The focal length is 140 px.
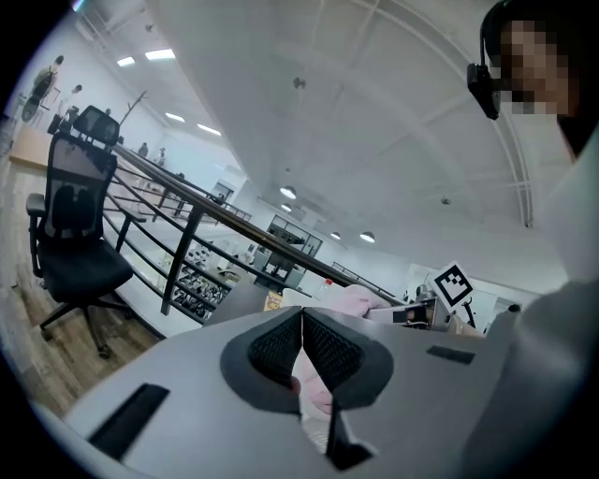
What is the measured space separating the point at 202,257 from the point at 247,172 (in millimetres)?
3217

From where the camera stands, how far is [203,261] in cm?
442.3

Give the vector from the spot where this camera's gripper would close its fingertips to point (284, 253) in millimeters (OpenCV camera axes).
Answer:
(-110, 32, 697)

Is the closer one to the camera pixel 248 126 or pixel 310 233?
pixel 248 126

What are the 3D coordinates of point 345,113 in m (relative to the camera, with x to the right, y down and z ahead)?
(0.872, -2.479, 2.208)

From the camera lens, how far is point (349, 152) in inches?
121.10

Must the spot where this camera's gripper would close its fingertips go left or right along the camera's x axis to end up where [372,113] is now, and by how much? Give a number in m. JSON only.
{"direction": "right", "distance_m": 1.294}

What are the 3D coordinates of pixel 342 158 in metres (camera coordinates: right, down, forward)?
(1.062, -2.109, 3.383)

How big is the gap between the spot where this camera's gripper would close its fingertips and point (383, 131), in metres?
3.37

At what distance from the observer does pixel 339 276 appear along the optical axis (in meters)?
0.87

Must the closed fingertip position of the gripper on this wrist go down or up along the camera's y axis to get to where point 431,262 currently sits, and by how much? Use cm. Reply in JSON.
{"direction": "down", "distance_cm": 64.9}

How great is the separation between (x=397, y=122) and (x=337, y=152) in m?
1.67

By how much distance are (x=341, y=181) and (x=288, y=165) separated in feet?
6.36

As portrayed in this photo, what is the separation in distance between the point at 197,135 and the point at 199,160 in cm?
118.6

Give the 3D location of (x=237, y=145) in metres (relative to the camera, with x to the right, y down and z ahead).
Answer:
(-1.489, -2.146, 2.764)

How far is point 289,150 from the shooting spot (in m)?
3.95

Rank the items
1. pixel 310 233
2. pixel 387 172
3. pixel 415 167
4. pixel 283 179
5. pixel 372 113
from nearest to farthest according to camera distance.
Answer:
pixel 372 113 < pixel 415 167 < pixel 387 172 < pixel 283 179 < pixel 310 233

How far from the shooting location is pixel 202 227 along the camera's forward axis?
341.8cm

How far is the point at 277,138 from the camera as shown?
3684mm

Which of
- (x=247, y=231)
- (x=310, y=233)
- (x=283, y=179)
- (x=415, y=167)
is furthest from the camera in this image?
(x=310, y=233)

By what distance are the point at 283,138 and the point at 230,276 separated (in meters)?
6.64

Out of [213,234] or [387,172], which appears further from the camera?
[213,234]

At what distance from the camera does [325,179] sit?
4.51 m

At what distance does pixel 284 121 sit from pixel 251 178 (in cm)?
240.7

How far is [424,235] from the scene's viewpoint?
3.67 metres

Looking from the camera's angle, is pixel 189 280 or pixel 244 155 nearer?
pixel 244 155

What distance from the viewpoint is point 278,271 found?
8277 mm
